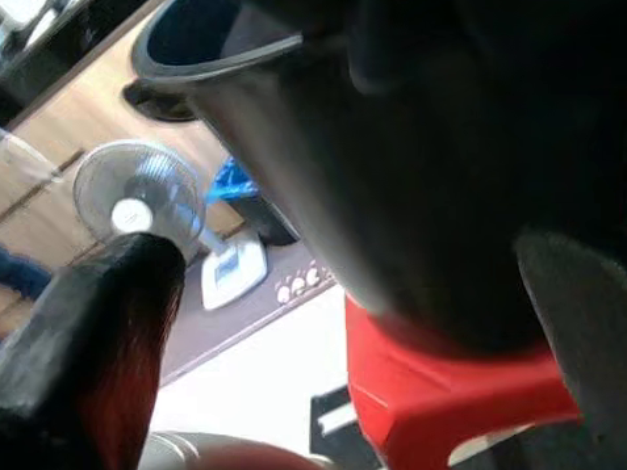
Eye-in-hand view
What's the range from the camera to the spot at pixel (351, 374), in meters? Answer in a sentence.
The depth of the spot at pixel (351, 374) is 0.467m.
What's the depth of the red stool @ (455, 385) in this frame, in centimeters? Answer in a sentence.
From the viewpoint of this photo, the red stool @ (455, 385) is 41.1cm away.
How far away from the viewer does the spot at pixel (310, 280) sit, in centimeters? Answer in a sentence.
In this image, the depth of the spot at pixel (310, 280) is roughly 141.9cm.
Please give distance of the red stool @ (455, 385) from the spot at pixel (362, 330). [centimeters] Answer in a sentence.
The distance separating the red stool @ (455, 385) and the spot at pixel (362, 330) is roughly 10.8cm.
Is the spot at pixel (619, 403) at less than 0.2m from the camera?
yep
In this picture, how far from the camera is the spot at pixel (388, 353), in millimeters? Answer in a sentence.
Measured from the camera, the spot at pixel (388, 353) is 454mm away.
